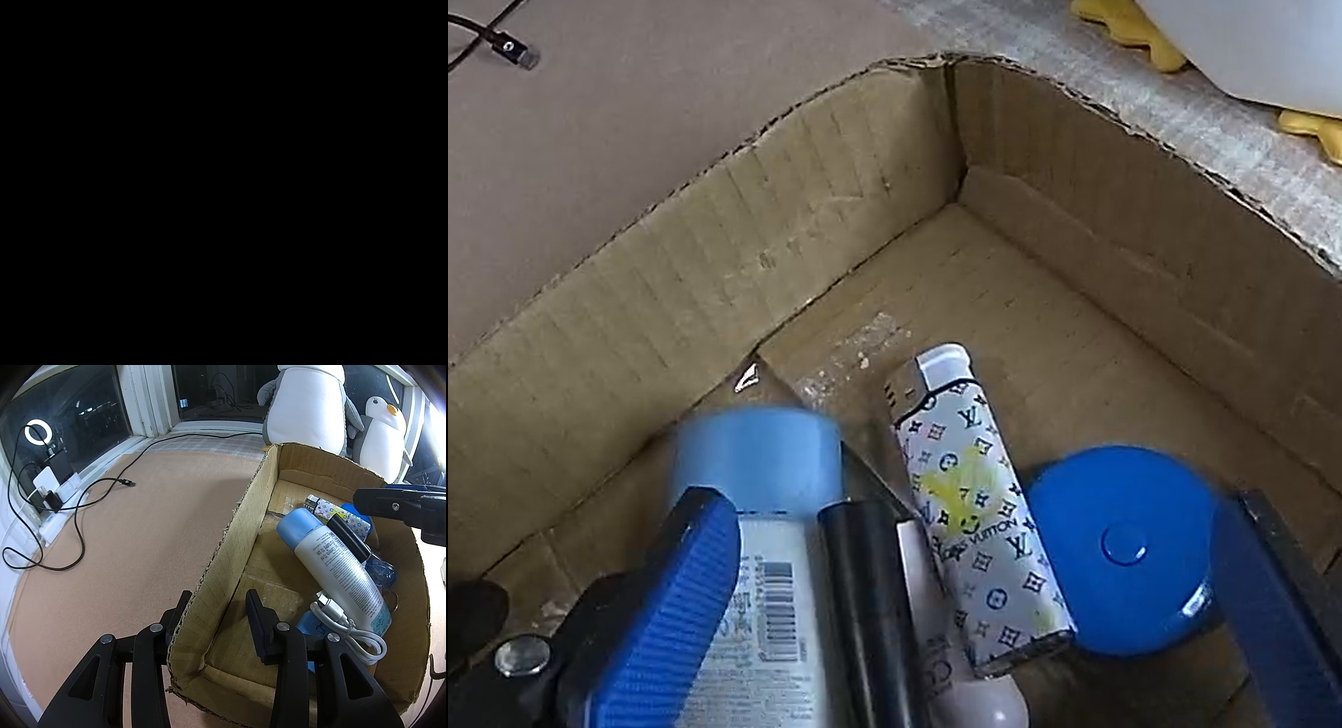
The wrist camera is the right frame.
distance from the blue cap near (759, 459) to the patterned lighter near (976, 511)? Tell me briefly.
Best guess: 5.0 cm.

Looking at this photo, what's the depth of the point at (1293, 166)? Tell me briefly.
Roughly 24.2 cm.

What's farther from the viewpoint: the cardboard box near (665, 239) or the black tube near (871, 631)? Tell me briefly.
The cardboard box, I'd say.

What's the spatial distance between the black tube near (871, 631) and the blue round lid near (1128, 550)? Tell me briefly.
Straight line: 5.9 cm.

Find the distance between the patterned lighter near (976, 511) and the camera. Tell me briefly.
Roughly 16.6 cm.

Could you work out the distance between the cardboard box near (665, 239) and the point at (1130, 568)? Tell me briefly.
Straight line: 13.1 cm.

